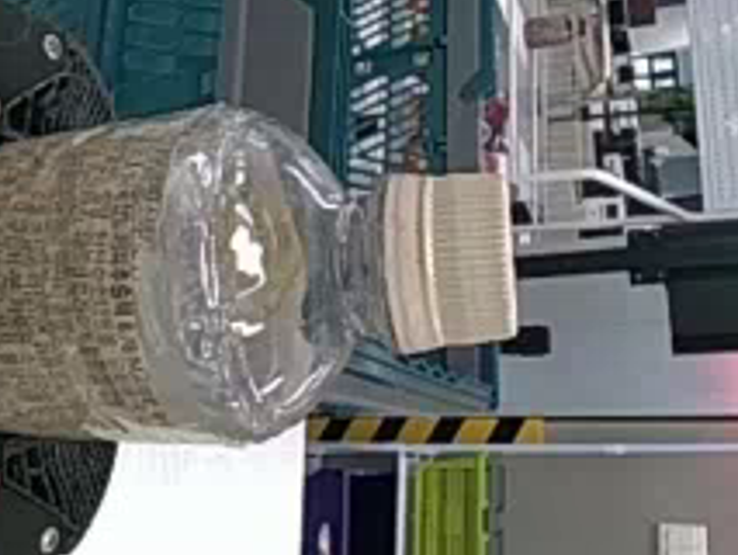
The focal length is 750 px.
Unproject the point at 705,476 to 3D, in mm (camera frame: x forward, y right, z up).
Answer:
(2049, 933, -554)

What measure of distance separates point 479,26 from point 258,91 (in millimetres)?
358

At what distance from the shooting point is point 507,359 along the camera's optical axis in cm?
235.4

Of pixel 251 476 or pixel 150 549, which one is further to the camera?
pixel 251 476

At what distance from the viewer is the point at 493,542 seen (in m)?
2.113

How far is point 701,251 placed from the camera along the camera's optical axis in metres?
1.457

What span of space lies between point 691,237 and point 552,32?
1.775ft

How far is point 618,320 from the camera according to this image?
224.7 cm

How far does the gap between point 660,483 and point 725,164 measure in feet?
3.268

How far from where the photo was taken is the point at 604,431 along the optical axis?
86.50 inches

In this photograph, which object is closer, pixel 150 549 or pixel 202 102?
pixel 202 102

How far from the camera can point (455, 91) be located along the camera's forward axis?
2.067 feet

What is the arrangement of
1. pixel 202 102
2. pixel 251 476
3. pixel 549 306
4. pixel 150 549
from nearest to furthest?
pixel 202 102
pixel 150 549
pixel 251 476
pixel 549 306

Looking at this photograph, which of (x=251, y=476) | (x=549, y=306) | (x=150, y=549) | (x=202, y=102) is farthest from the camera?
(x=549, y=306)

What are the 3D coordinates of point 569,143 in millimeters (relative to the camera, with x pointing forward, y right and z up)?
(6586, 1768, 1173)

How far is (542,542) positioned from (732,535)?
517 millimetres

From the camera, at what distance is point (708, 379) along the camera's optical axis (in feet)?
6.957

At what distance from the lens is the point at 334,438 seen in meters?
2.482

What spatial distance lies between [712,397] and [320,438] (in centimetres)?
121.8

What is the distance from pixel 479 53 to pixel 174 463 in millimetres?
417

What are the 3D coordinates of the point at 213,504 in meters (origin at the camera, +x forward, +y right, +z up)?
(0.646, -0.134, -0.195)

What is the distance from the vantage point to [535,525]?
2.198m
